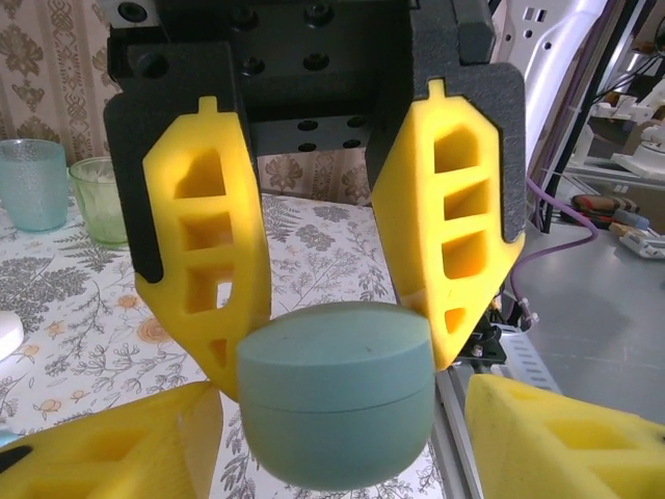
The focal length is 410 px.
The spot at pixel <442, 387>: more than 20 centimeters from the lens or not?
Answer: yes
Find the depth of the spot at pixel <538, 278>. (Unit: centimeters) Leave out the unit.
Answer: 60.7
Depth-wise, which is further back, the spot at pixel <517, 252> or the spot at pixel <33, 237>?
Answer: spot at pixel <33, 237>
Give me the depth of the spot at pixel <248, 416>. (Unit: centimeters) Leave out the unit.
Answer: 7.3
Could you figure out which of the spot at pixel <512, 317> and the spot at pixel <171, 327> is farther away?
Answer: spot at pixel <512, 317>
Estimate the real-world distance between the spot at pixel <512, 317> and the spot at pixel <538, 278>. (Unit: centimeters) Leave out the unit.
Answer: 13.6
What is the true 3D distance from the spot at pixel <171, 327> to the spot at pixel <442, 387> (centimeters)? Leave out the unit.
Answer: 35.6
Tell me how far it is between the spot at pixel <517, 252> and the spot at pixel <33, 237>. (Unit: centimeters) Leave out the unit.
Answer: 56.8
